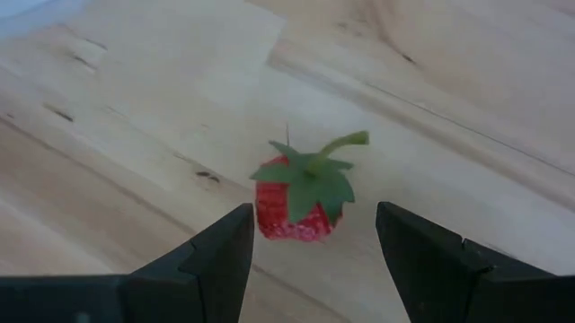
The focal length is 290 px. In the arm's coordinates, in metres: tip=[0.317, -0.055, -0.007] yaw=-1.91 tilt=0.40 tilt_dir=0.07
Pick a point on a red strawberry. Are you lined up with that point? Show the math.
Red strawberry: pixel (301, 193)
Where the gripper would land: (318, 213)
Offset right in the picture ≈ -0.004 m
Offset up in the picture ≈ 0.009 m
Picture right, in the arm's axes = (cos(yaw), sin(yaw)) = (cos(-1.91), sin(-1.91)) = (-0.333, -0.943)
Picture up, in the arm's axes = (-sin(yaw), cos(yaw)) = (0.943, -0.333)
Move = offset right × picture right + offset up × picture up = -0.004 × (-0.333, -0.943) + 0.009 × (0.943, -0.333) = (0.010, 0.001) m
Target = tip + move = (0.317, -0.055) + (0.010, 0.001) = (0.327, -0.054) m
Distance to move = √(0.010² + 0.001²) = 0.010 m
Lined up (within 0.02 m)? 0.010 < 0.02, so yes
